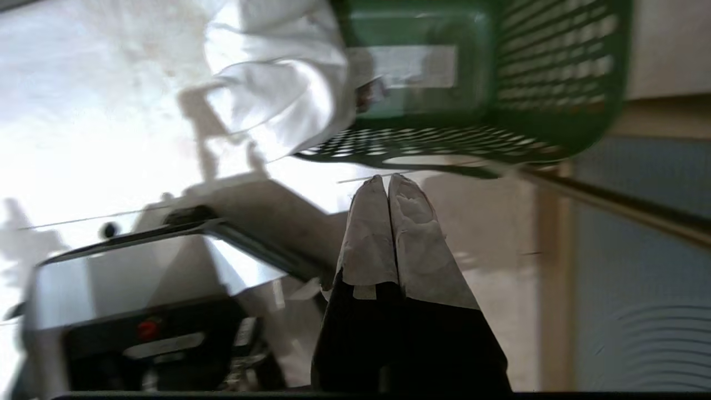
The camera's distance to the spot at (469, 18) comes out to 61.2 centimeters.
The camera's distance to the spot at (284, 236) comes out to 72.2 centimeters.
The real-world distance between the spot at (176, 85) and the spot at (166, 91) is approximately 2.5 centimeters.
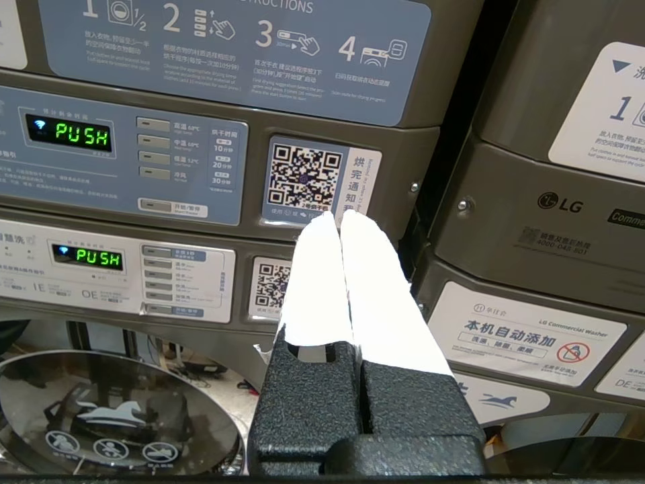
The camera's distance to the spot at (83, 29) comes out to 32.1 centimeters.
The camera's distance to the spot at (18, 74) comes out to 33.7 centimeters.
The real-world distance between the spot at (18, 74) and the spot at (188, 73) is approximately 13.5 centimeters.
